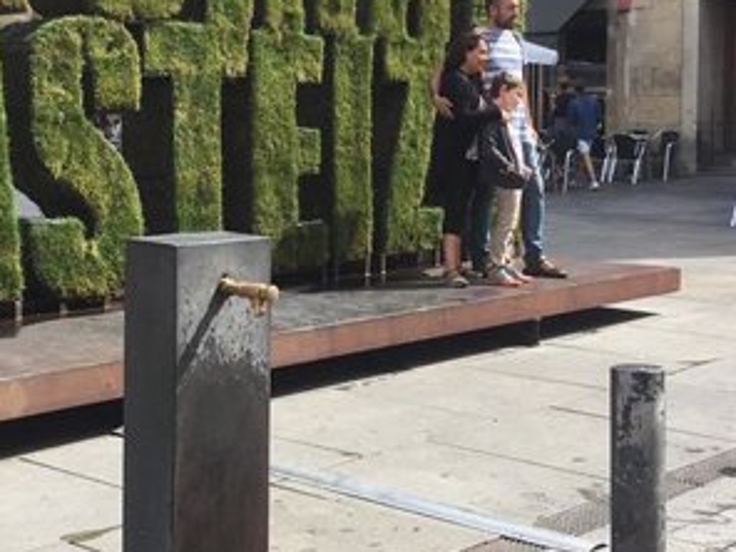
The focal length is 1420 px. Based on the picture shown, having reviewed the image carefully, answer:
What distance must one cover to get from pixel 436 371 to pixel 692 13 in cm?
1676

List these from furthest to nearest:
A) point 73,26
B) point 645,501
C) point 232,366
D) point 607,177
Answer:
point 607,177 > point 73,26 > point 645,501 > point 232,366

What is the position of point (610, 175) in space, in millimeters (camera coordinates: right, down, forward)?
(3824, -1605, 22612)

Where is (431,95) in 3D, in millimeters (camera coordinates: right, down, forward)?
(425, -1213, 9497)

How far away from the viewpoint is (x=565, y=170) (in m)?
21.1

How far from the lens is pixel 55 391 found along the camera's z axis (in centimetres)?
574

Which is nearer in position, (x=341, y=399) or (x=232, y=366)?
(x=232, y=366)

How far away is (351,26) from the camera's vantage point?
880 cm

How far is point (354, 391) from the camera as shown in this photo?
734cm

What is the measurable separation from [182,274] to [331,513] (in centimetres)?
242

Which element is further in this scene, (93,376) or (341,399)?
(341,399)

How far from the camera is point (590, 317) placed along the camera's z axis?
982 centimetres

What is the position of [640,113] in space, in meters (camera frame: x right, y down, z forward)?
(4.59, -2.77, 24.13)

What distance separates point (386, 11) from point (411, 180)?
1.12 metres

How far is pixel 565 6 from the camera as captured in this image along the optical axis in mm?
23734

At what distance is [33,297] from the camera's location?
23.6 feet

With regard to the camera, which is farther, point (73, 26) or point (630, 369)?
point (73, 26)

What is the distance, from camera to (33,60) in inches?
270

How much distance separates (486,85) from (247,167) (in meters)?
1.79

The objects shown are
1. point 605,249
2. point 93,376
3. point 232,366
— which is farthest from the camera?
point 605,249

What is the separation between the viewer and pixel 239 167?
8.19 m

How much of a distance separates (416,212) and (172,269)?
6526 mm

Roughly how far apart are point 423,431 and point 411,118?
10.7ft
